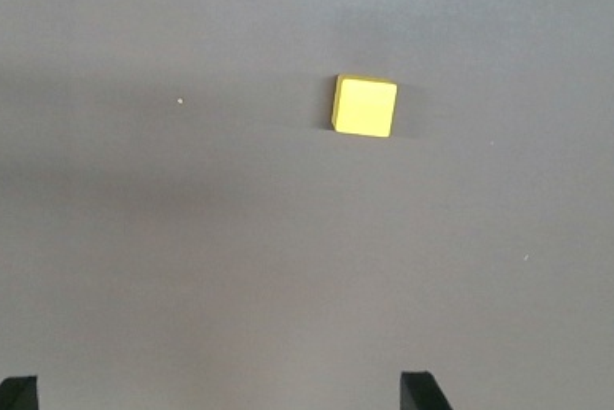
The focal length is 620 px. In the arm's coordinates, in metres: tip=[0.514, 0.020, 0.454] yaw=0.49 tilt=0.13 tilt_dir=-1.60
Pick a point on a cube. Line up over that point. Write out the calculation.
Cube: pixel (364, 105)
Going straight down, the gripper lands at: (274, 117)
Offset right in the picture ≈ 0.082 m
Offset up in the picture ≈ 0.018 m
Picture right, in the arm's axes = (cos(yaw), sin(yaw)) = (cos(0.49), sin(0.49)) = (0.882, 0.471)
Picture up, in the arm's axes = (-sin(yaw), cos(yaw)) = (-0.471, 0.882)
Move = offset right · picture right + offset up · picture up = 0.082 · (0.882, 0.471) + 0.018 · (-0.471, 0.882) = (0.064, 0.054) m
Goal = tip + move = (0.514, 0.020) + (0.064, 0.054) = (0.578, 0.074) m
Distance to move = √(0.064² + 0.054²) = 0.084 m
Lined up before the move (within 0.02 m)? 0.084 ≥ 0.02, so no
